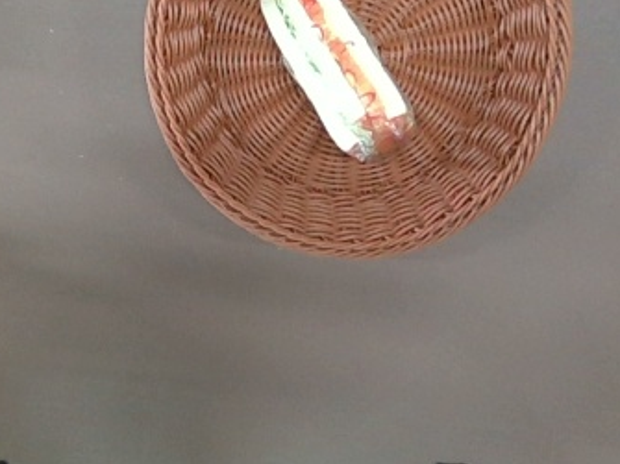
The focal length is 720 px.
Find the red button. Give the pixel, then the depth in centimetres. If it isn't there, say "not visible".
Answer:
not visible
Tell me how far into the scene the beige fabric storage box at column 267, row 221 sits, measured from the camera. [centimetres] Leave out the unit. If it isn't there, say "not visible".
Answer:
not visible
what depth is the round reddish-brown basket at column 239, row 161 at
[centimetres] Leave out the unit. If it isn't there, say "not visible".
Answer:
55.7
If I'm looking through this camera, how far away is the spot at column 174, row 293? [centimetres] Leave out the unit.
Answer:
61.6
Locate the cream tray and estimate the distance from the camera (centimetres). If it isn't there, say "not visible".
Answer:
not visible
